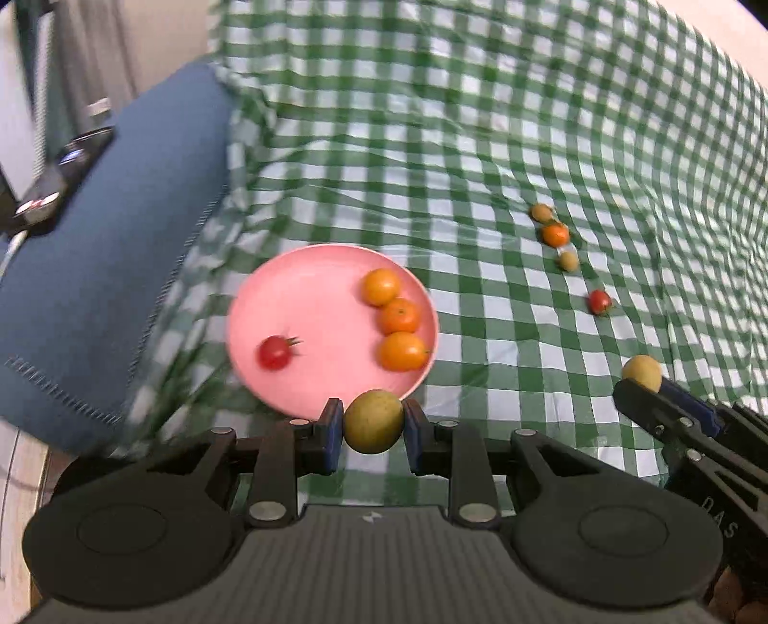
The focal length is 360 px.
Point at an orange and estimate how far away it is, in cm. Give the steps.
Pixel: (399, 320)
Edges: (376, 318), (421, 314)
Apparent size = sqrt((421 - 376)^2 + (318 - 314)^2) = 45 px
Physical size: about 4.3 cm
Depth = focal length * physical size / apparent size = 360 * 4.3 / 45 = 34.4 cm
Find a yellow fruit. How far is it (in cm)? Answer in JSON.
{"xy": [373, 421], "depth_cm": 12.5}
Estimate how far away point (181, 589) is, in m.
0.04
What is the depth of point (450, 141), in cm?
54.6
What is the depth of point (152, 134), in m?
0.30
